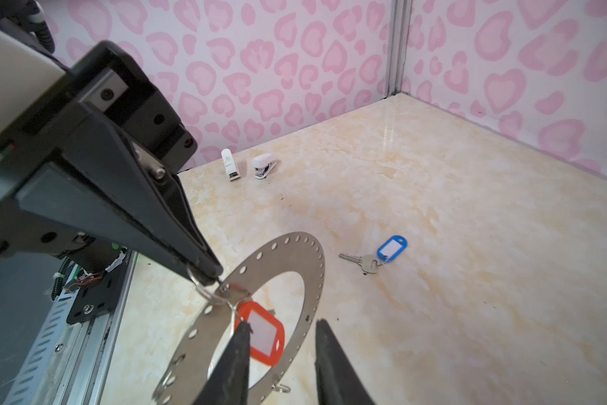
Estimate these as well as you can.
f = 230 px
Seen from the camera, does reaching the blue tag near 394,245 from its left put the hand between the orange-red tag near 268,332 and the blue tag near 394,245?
Yes
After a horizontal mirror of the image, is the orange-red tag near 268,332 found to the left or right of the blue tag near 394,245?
Right
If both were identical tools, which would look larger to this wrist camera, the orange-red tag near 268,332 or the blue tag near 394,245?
The orange-red tag
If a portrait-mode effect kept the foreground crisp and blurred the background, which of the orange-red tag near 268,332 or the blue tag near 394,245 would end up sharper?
The orange-red tag
